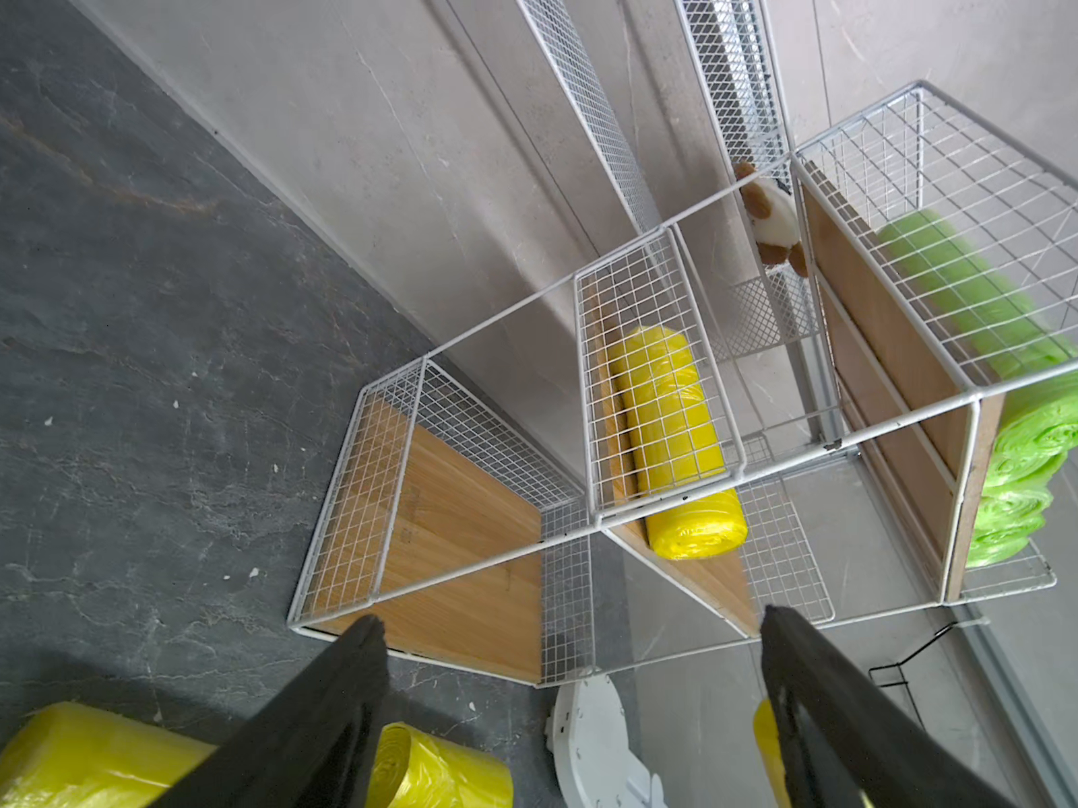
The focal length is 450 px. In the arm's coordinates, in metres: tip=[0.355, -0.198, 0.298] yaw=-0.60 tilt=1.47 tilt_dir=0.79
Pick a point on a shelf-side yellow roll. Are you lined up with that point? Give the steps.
Shelf-side yellow roll: at (82, 759)
Going straight down, the gripper lands at: (31, 794)
Error right in the picture ≈ 0.008 m
Error up in the picture ≈ 0.011 m
Picture right, in the arm's axes = (cos(yaw), sin(yaw)) = (cos(-0.60), sin(-0.60)) = (0.825, -0.565)
Picture up, in the arm's axes = (-sin(yaw), cos(yaw)) = (0.565, 0.825)
Move = error right × picture right + error up × picture up = 0.008 × (0.825, -0.565) + 0.011 × (0.565, 0.825) = (0.013, 0.005) m
New position = tip + move = (0.355, -0.198) + (0.013, 0.005) = (0.368, -0.193) m
Length of the move = √(0.013² + 0.005²) = 0.014 m
Lined up (within 0.02 m)? 0.014 < 0.02, so yes
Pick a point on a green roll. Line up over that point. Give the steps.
Green roll: at (1061, 411)
Going straight down, the gripper lands at: (31, 794)
Error right in the picture ≈ 0.121 m
Error up in the picture ≈ 0.096 m
Picture right, in the arm's axes = (cos(yaw), sin(yaw)) = (cos(-0.60), sin(-0.60)) = (0.825, -0.565)
Picture up, in the arm's axes = (-sin(yaw), cos(yaw)) = (0.565, 0.825)
Move = error right × picture right + error up × picture up = 0.121 × (0.825, -0.565) + 0.096 × (0.565, 0.825) = (0.154, 0.011) m
New position = tip + move = (0.355, -0.198) + (0.154, 0.011) = (0.509, -0.187) m
Length of the move = √(0.154² + 0.011²) = 0.154 m
Lined up before the move (within 0.02 m)? 0.154 ≥ 0.02, so no
